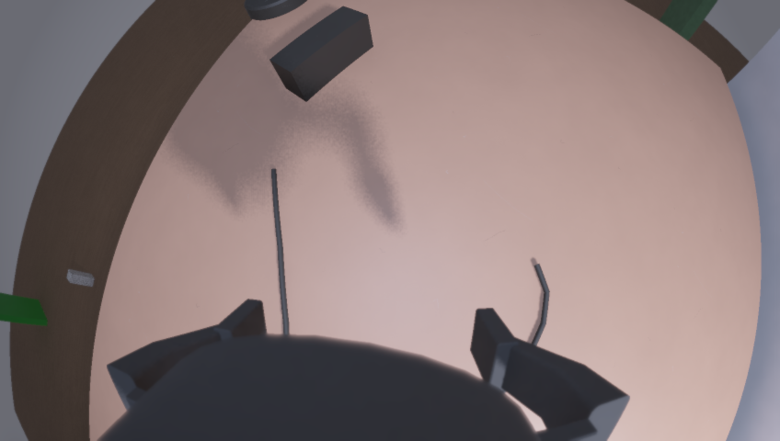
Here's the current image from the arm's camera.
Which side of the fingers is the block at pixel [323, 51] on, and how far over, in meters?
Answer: 0.04 m to the left
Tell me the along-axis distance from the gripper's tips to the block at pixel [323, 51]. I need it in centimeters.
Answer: 11 cm
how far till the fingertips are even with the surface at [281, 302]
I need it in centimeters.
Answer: 7 cm
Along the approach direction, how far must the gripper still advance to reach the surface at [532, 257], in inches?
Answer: 3 in
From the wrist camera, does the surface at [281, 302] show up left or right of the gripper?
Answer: Left
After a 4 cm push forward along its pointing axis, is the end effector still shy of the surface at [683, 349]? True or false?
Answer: False
